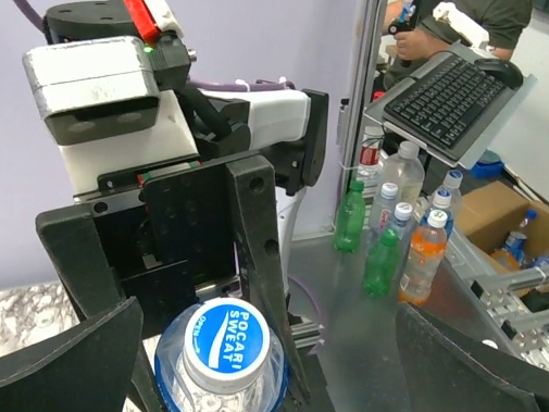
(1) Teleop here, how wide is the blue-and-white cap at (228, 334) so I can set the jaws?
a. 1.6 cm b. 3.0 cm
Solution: b
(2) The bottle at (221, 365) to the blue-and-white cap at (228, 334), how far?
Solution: 1.2 cm
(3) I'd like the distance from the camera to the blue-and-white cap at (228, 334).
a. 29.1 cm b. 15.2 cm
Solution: b
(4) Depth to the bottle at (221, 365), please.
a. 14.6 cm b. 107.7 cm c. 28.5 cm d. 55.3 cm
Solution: a
